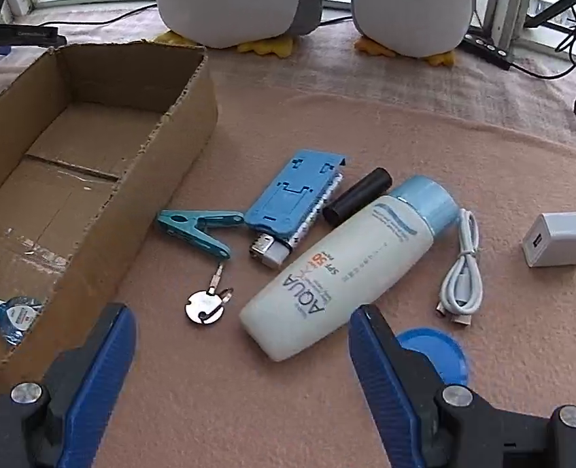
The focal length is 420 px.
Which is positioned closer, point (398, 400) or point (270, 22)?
point (398, 400)

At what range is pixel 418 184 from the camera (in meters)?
0.252

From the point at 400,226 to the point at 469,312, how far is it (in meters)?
0.063

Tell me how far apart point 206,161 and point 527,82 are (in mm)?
337

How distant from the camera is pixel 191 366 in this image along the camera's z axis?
0.217 meters

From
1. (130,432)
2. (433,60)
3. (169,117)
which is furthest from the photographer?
(433,60)

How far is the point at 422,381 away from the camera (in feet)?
0.283

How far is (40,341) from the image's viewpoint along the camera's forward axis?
0.166m

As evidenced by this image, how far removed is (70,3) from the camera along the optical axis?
19.87 inches

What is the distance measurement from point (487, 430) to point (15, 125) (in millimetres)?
370

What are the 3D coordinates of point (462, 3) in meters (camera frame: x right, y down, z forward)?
(0.168, -0.207, 0.324)

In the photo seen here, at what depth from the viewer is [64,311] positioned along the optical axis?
181mm

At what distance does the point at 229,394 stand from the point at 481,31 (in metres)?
0.452

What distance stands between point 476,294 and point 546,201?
11.9 centimetres

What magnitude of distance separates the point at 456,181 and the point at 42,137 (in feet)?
1.128

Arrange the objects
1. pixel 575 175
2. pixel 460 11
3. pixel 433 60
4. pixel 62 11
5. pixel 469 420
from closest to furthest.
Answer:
pixel 469 420
pixel 575 175
pixel 460 11
pixel 433 60
pixel 62 11

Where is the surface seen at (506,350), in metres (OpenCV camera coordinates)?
(0.129, 0.069, 0.216)

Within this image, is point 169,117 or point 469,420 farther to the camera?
point 169,117

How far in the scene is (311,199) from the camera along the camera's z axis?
25.8cm

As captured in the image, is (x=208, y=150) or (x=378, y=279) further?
(x=208, y=150)

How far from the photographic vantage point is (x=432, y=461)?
68mm

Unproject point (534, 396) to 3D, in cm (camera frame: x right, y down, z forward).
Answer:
(14.3, 9.5, 19.8)

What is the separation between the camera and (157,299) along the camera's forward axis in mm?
239
